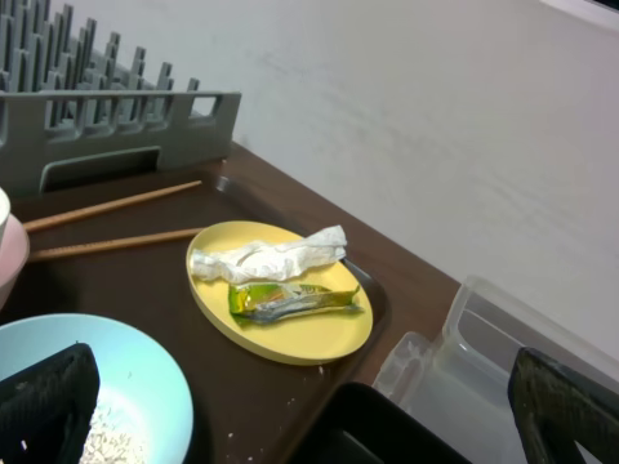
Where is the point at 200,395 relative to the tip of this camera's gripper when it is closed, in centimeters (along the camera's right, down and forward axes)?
(-7.1, 7.6, 18.6)

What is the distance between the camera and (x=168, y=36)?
70.5cm

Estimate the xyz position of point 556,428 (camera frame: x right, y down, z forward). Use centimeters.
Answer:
(4.5, 3.6, 7.7)

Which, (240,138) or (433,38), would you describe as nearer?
(433,38)

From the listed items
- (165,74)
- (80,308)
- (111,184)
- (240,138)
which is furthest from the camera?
(240,138)

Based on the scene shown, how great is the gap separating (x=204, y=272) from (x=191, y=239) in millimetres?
65

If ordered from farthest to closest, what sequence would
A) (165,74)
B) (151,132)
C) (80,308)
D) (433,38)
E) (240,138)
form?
(240,138)
(165,74)
(433,38)
(151,132)
(80,308)

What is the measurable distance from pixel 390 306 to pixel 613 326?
306 millimetres

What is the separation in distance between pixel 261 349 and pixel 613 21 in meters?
0.505

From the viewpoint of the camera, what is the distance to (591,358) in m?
0.362

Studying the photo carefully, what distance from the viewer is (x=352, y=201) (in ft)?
2.099

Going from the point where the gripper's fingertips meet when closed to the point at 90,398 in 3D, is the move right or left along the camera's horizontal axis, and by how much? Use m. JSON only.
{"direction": "left", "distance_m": 0.046}

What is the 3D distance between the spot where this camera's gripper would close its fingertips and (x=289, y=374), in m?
0.246

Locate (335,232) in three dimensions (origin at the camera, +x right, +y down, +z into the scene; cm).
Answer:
(2.9, 0.1, 46.3)

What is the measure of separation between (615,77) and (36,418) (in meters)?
0.592

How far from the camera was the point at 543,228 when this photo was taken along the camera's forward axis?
1.768 ft

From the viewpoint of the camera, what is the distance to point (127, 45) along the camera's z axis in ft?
2.444

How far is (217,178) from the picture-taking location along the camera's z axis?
536 millimetres

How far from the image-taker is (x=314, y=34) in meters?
0.600

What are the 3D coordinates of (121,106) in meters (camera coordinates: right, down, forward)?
(-0.192, -0.129, 0.421)

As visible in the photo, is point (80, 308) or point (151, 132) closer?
point (80, 308)

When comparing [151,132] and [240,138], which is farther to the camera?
[240,138]

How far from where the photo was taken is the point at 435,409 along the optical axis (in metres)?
0.299

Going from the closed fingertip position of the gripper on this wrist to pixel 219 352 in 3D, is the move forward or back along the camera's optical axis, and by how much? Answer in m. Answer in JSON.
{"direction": "forward", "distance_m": 0.223}

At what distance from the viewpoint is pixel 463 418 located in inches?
11.18

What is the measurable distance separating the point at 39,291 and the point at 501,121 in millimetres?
526

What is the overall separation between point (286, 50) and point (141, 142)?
281 mm
